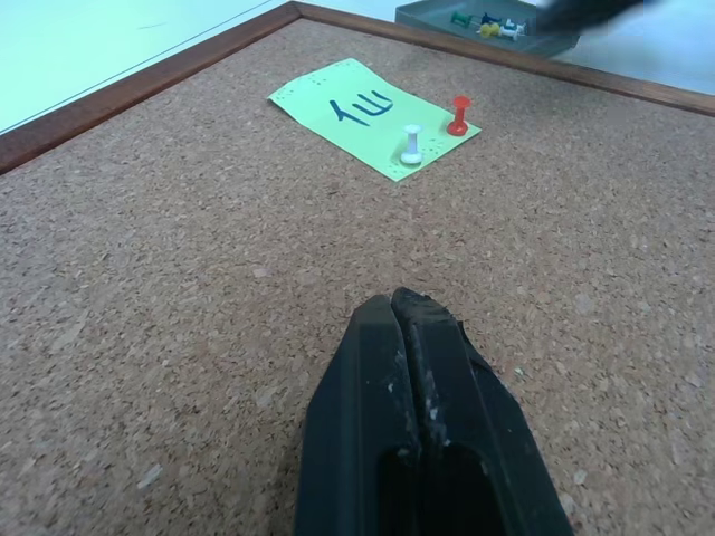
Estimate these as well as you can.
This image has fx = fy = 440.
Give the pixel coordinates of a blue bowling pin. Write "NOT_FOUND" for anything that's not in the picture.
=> NOT_FOUND
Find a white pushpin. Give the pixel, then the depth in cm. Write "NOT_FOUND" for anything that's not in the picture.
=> (412, 144), 15.8 centimetres
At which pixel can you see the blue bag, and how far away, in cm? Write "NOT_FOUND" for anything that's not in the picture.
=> NOT_FOUND
